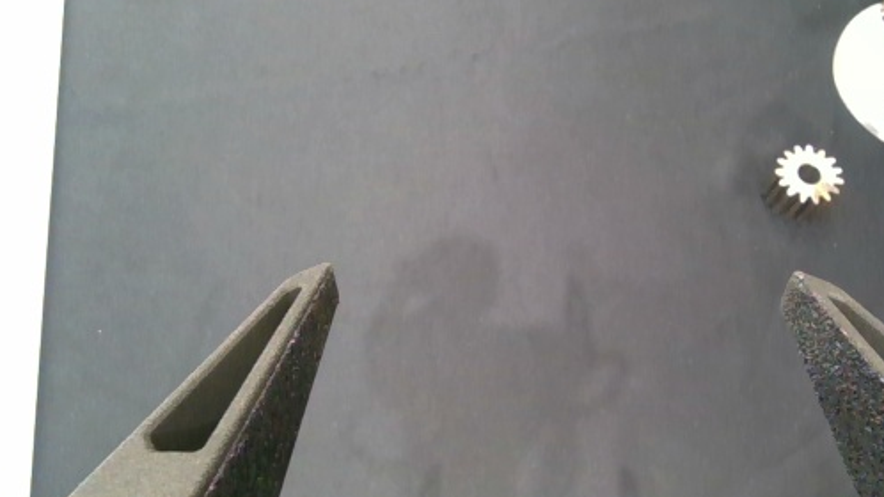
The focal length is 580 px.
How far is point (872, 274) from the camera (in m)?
0.366
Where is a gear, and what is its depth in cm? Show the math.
Pixel: (806, 181)
Edges: (792, 217), (818, 151)
Size in the image = √((818 - 792)² + (217 - 151)²) = 71 px
Physical size ≈ 4.4 cm
Depth = focal length · physical size / size in the image = 580 · 4.4 / 71 = 35.9 cm
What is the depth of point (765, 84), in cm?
41.6
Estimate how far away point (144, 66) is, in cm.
41.9
